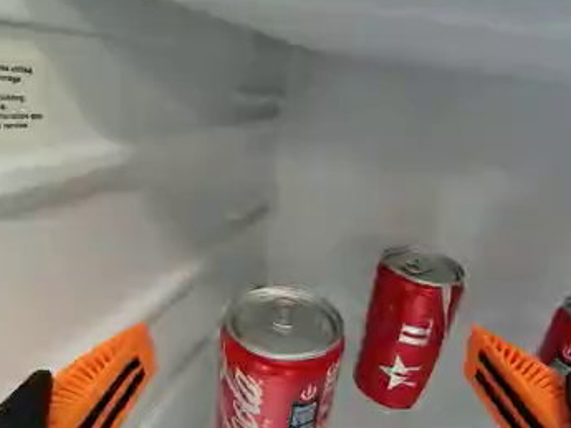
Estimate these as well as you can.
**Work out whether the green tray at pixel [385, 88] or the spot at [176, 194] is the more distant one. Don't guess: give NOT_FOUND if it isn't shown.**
NOT_FOUND

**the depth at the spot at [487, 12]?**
9.8 centimetres

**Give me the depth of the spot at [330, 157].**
36.2 centimetres

